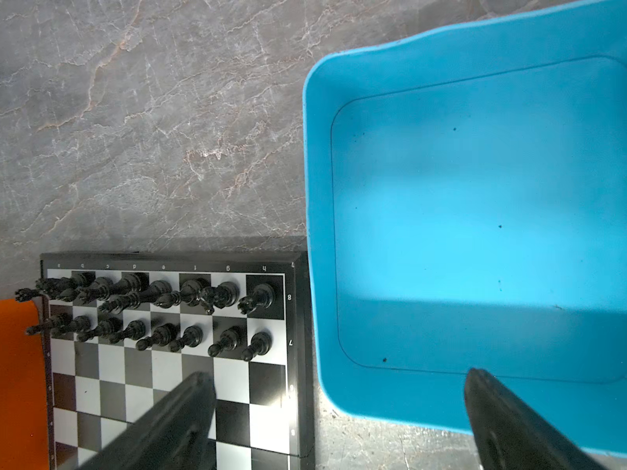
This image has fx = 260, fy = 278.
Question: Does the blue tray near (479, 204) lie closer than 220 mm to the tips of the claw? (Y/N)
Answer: Y

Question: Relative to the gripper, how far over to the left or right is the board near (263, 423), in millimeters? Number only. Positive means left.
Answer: +56

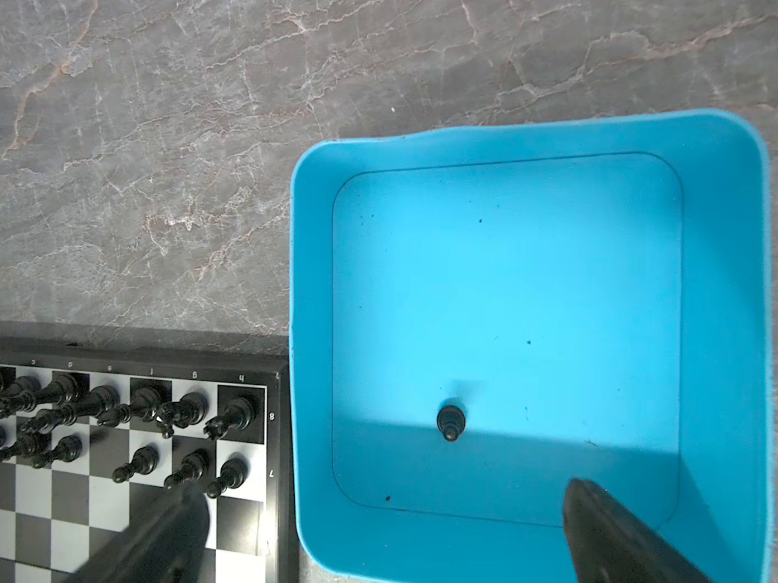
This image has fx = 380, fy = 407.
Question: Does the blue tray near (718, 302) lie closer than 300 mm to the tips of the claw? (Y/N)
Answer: Y

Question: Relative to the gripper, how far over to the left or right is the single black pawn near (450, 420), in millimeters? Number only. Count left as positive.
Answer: -37

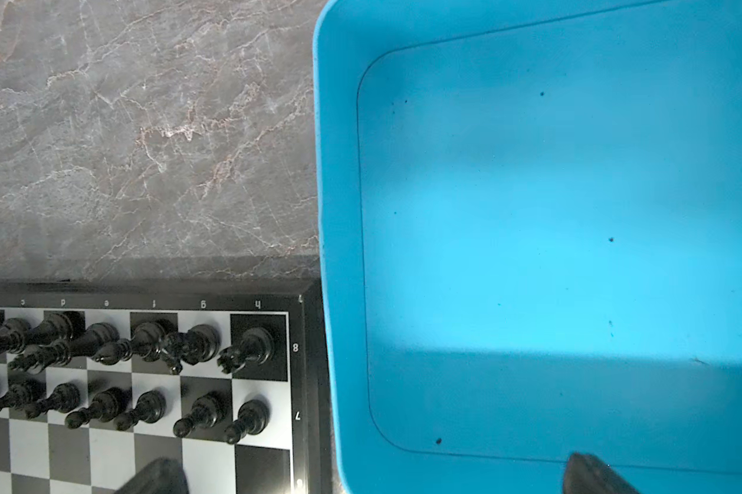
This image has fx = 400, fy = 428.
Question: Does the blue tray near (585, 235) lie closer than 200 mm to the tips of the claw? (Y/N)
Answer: Y

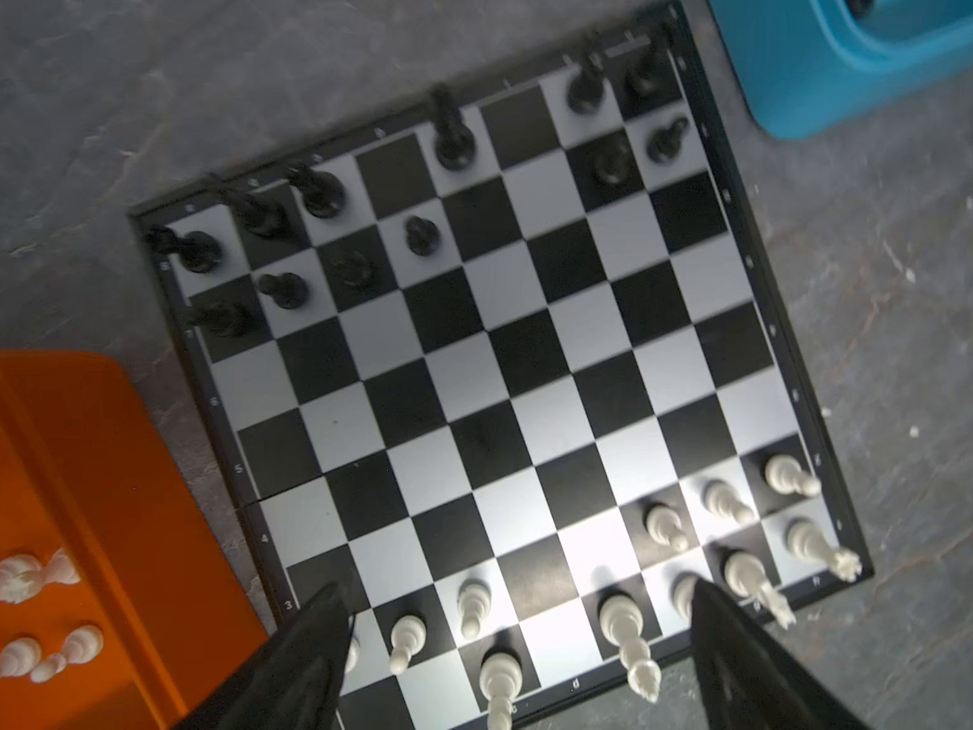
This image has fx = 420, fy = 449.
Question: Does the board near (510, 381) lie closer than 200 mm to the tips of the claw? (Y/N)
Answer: Y

